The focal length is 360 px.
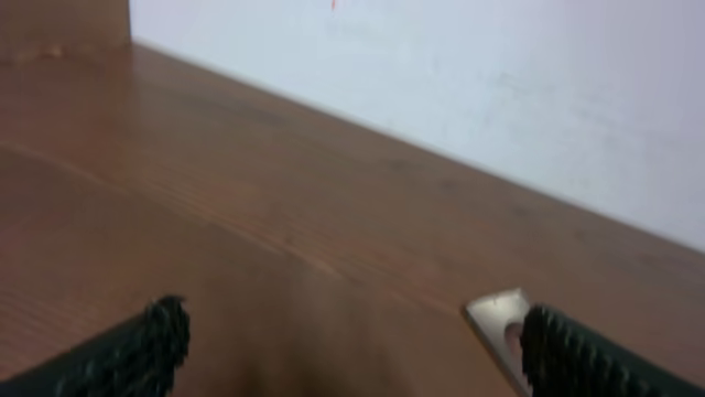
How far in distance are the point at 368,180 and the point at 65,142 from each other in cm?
33.9

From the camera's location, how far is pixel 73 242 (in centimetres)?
27.8

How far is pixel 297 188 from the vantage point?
41.9 cm

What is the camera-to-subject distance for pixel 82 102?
1.432 feet

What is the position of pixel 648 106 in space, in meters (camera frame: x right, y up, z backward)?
(0.416, 0.132, -0.502)

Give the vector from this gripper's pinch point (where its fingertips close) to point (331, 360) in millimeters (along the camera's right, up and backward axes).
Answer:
(-17, -83, -164)

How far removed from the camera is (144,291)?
10.30 inches

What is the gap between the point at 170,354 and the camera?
0.308 ft

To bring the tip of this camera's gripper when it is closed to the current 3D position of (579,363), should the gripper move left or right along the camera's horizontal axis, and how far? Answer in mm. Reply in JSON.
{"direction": "right", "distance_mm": 49}

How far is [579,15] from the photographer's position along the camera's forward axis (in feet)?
1.539

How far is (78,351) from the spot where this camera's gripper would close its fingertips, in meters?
0.059

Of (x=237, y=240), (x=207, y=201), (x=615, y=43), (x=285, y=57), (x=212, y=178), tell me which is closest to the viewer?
(x=237, y=240)

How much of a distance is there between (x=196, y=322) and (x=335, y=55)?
45.1 cm

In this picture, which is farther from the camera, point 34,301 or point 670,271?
point 670,271

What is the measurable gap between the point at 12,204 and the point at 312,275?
9.91 inches

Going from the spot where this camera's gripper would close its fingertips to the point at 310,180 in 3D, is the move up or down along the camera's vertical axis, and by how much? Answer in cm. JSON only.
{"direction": "up", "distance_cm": 5.7}

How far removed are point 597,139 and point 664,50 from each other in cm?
13.4

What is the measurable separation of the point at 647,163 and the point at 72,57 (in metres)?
0.877

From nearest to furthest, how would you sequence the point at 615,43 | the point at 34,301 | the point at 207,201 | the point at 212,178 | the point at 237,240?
the point at 34,301
the point at 237,240
the point at 207,201
the point at 212,178
the point at 615,43

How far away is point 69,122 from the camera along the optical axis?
1.304 feet

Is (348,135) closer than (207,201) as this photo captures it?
No

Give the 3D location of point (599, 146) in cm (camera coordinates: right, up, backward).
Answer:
(37.5, 8.1, -54.3)

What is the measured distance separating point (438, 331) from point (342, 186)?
20.9cm

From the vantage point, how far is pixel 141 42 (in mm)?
634

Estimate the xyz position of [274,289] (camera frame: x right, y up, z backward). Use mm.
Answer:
(-66, -75, -296)

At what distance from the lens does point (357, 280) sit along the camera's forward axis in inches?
12.94

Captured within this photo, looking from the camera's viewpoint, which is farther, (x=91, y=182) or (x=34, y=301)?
(x=91, y=182)
